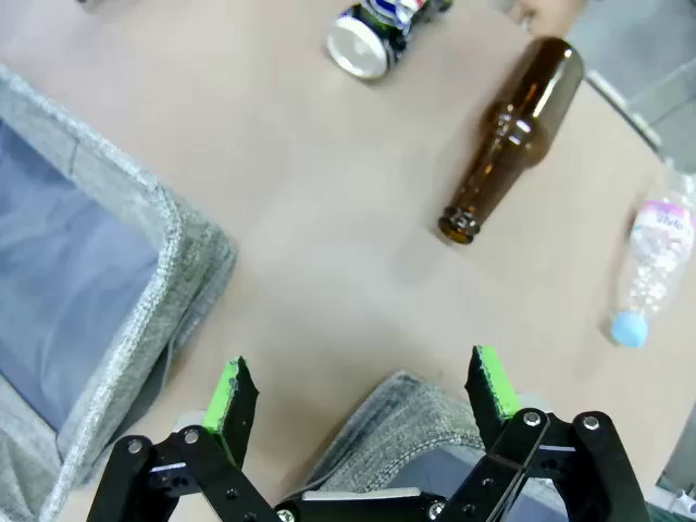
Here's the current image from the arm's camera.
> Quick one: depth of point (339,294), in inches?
9.9 inches
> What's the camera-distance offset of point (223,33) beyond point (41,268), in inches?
1.6 inches
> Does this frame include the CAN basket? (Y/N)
Y
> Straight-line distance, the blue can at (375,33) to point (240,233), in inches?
6.3 inches
